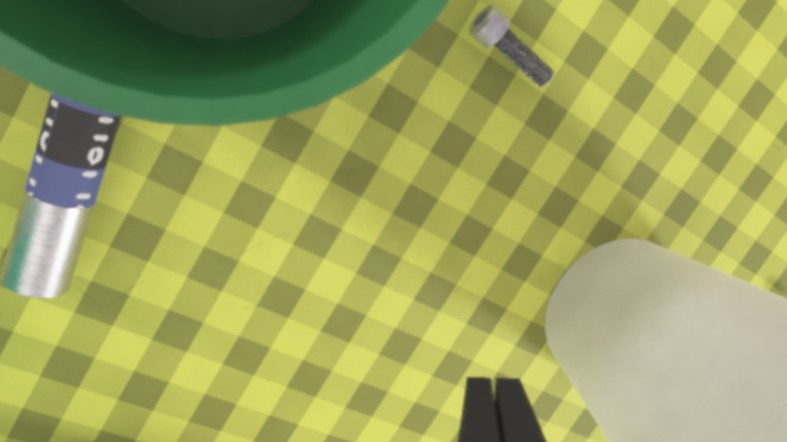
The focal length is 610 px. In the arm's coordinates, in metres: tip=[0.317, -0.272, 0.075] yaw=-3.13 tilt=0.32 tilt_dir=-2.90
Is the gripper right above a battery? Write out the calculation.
Battery: at (59, 198)
Where the gripper would land: (371, 215)
Gap right in the image ≈ -0.072 m
Gap up in the image ≈ 0.015 m
Image right, in the arm's axes = (cos(yaw), sin(yaw)) = (cos(-3.13), sin(-3.13)) = (-1.000, -0.012)
Image up, in the arm's axes = (-sin(yaw), cos(yaw)) = (0.012, -1.000)
Move = gap right * image right + gap up * image up = -0.072 * (-1.000, -0.012) + 0.015 * (0.012, -1.000) = (0.072, -0.014) m
Target = tip + move = (0.317, -0.272) + (0.072, -0.014) = (0.389, -0.286) m
Length of the move = sqrt(0.072^2 + (-0.014)^2) = 0.073 m
Lined up (within 0.02 m)? 0.073 >= 0.02, so no
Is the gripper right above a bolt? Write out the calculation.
Bolt: at (509, 45)
Where the gripper would land: (371, 215)
Gap right in the image ≈ 0.035 m
Gap up in the image ≈ 0.046 m
Image right, in the arm's axes = (cos(yaw), sin(yaw)) = (cos(-3.13), sin(-3.13)) = (-1.000, -0.012)
Image up, in the arm's axes = (-sin(yaw), cos(yaw)) = (0.012, -1.000)
Move = gap right * image right + gap up * image up = 0.035 * (-1.000, -0.012) + 0.046 * (0.012, -1.000) = (-0.034, -0.046) m
Target = tip + move = (0.317, -0.272) + (-0.034, -0.046) = (0.283, -0.318) m
Length of the move = sqrt((-0.034)^2 + (-0.046)^2) = 0.057 m
Lined up (within 0.02 m)? 0.057 >= 0.02, so no
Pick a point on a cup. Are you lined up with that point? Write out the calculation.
Cup: at (771, 407)
Where the gripper would land: (371, 215)
Gap right in the image ≈ 0.060 m
Gap up in the image ≈ -0.015 m
Image right, in the arm's axes = (cos(yaw), sin(yaw)) = (cos(-3.13), sin(-3.13)) = (-1.000, -0.012)
Image up, in the arm's axes = (-sin(yaw), cos(yaw)) = (0.012, -1.000)
Move = gap right * image right + gap up * image up = 0.060 * (-1.000, -0.012) + (-0.015) * (0.012, -1.000) = (-0.060, 0.014) m
Target = tip + move = (0.317, -0.272) + (-0.060, 0.014) = (0.257, -0.258) m
Length of the move = sqrt((-0.060)^2 + 0.014^2) = 0.062 m
Lined up (within 0.02 m)? 0.062 >= 0.02, so no
